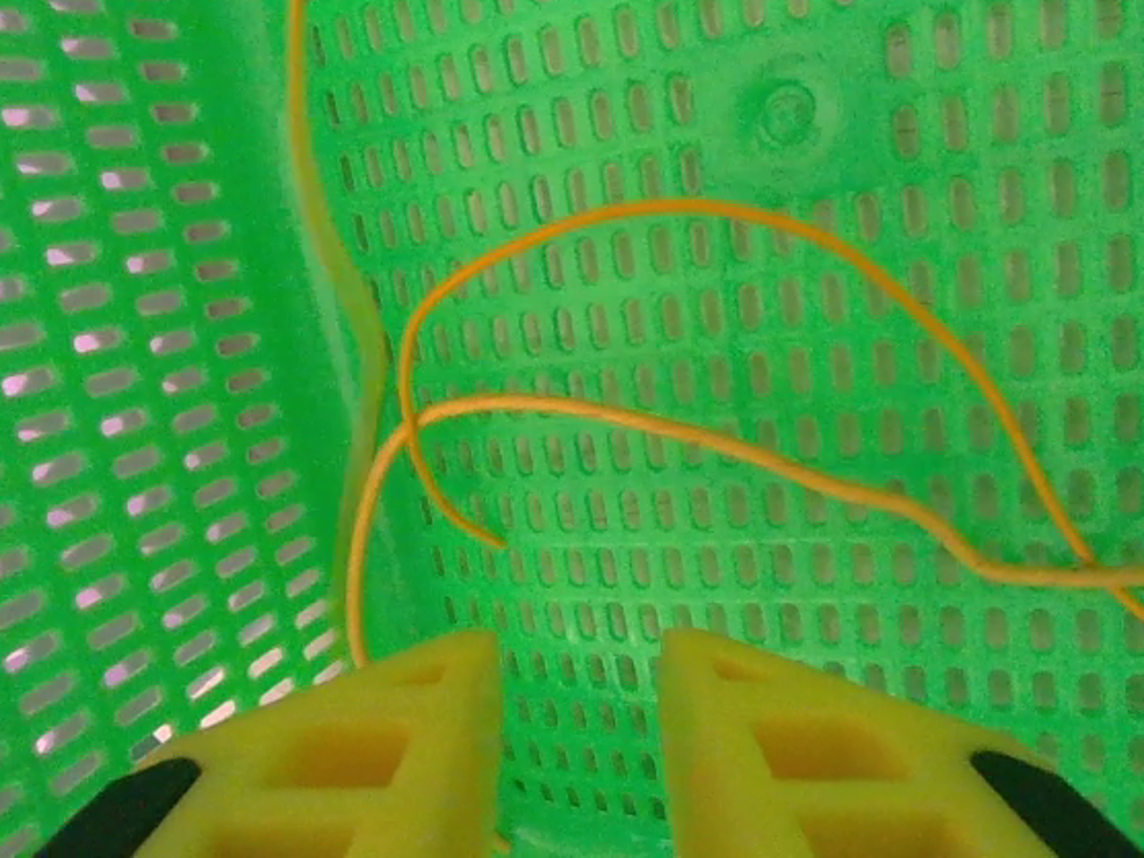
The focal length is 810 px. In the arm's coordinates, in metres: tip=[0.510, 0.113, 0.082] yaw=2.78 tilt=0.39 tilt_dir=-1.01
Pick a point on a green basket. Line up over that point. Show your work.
Green basket: at (970, 70)
Going straight down, the gripper lands at: (676, 489)
Error right in the picture ~ 0.042 m
Error up in the picture ~ 0.069 m
Picture right, in the arm's axes = (cos(yaw), sin(yaw)) = (cos(2.78), sin(2.78)) = (-0.935, 0.354)
Picture up, in the arm's axes = (-sin(yaw), cos(yaw)) = (-0.354, -0.935)
Move = error right * picture right + error up * picture up = 0.042 * (-0.935, 0.354) + 0.069 * (-0.354, -0.935) = (-0.064, -0.050) m
Goal = tip + move = (0.510, 0.113) + (-0.064, -0.050) = (0.446, 0.063) m
Length of the move = sqrt((-0.064)**2 + (-0.050)**2) = 0.081 m
Lined up before moving (within 0.02 m)? 0.081 >= 0.02, so no
